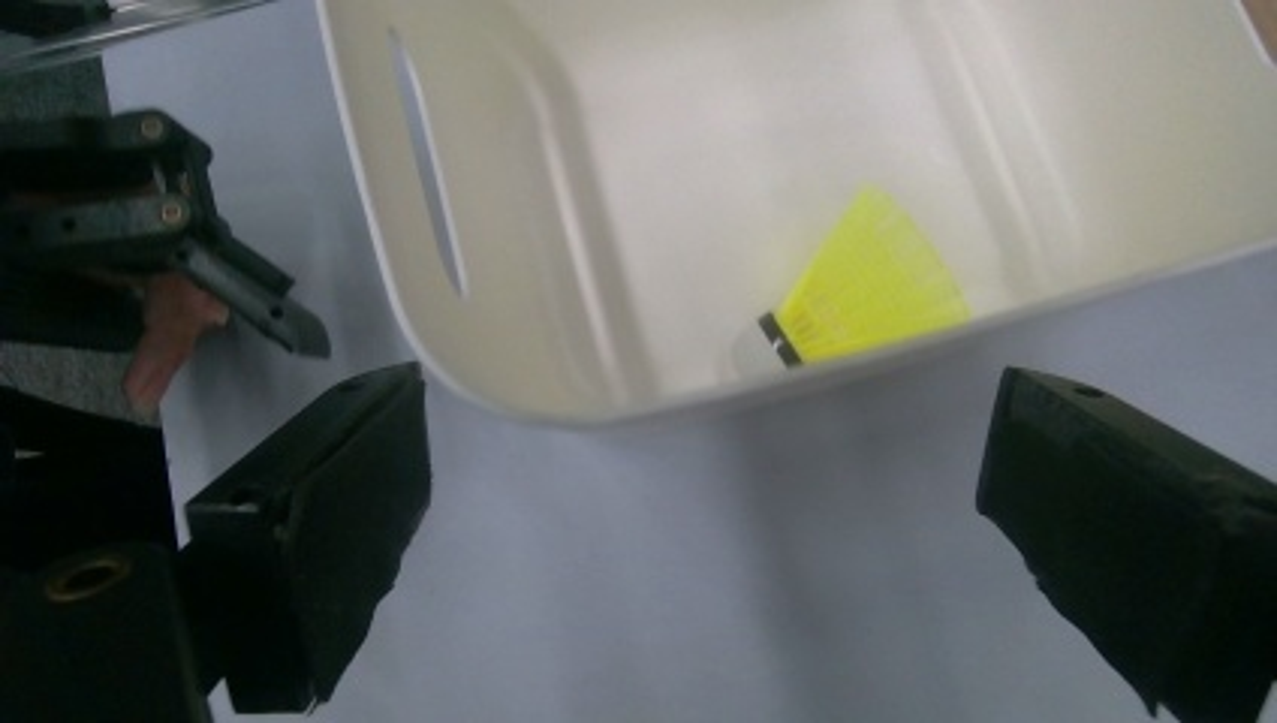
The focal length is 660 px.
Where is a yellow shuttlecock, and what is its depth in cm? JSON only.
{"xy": [874, 293], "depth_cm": 26.9}
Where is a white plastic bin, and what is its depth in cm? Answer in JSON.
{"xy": [618, 152], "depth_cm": 29.0}
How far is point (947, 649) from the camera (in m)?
0.252
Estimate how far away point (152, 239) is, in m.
0.164
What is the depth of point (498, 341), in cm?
20.6
